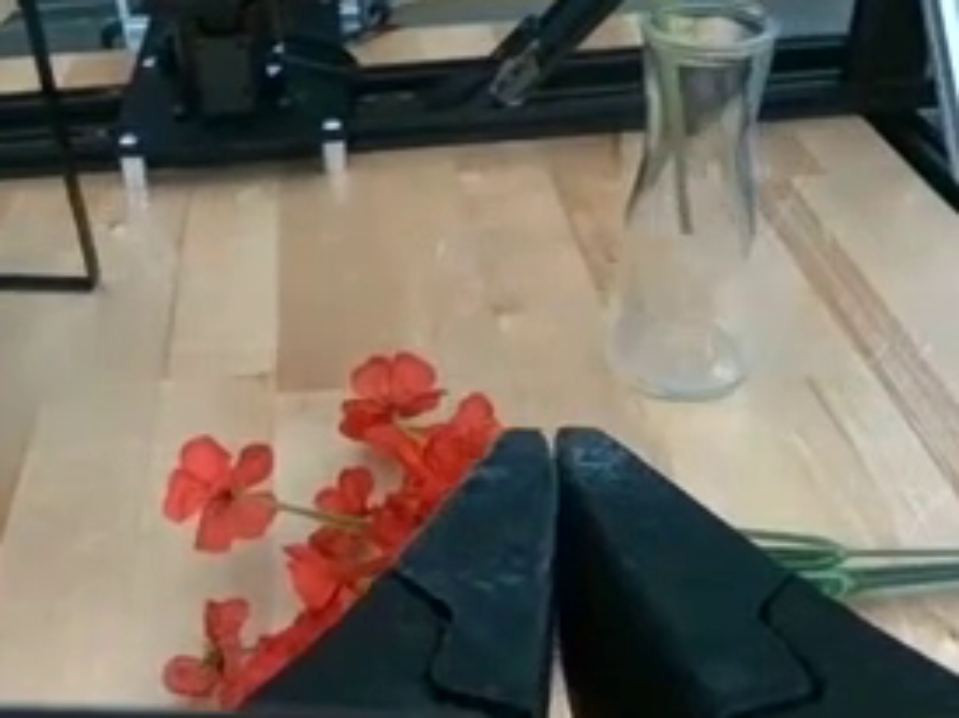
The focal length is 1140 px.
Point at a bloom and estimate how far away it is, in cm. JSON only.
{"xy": [215, 485], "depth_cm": 35.7}
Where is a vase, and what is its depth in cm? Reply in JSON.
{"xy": [705, 33], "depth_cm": 37.6}
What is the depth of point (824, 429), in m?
0.42
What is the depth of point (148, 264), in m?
0.54
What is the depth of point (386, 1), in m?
0.87
